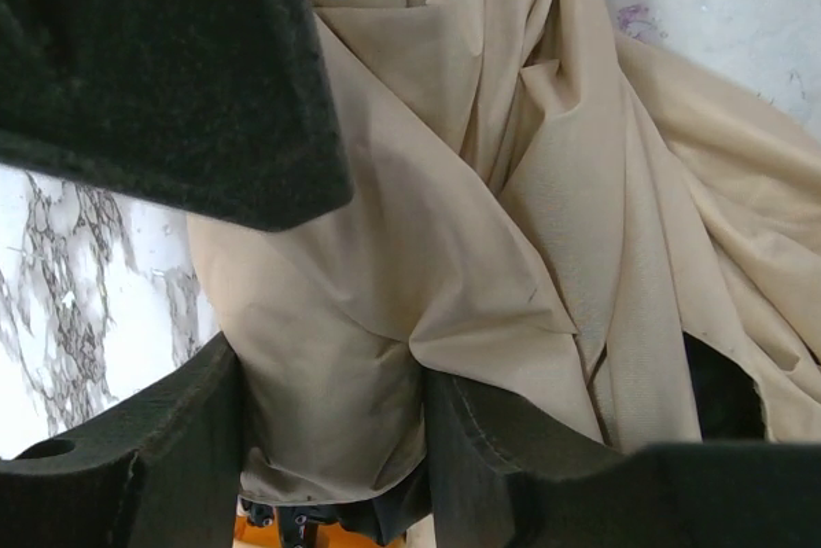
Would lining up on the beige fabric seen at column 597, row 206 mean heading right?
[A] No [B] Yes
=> B
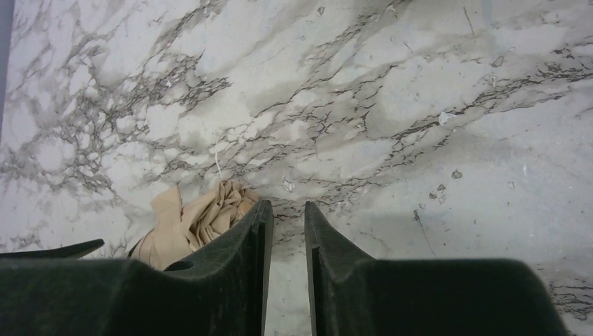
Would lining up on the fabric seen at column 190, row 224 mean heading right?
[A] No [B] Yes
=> A
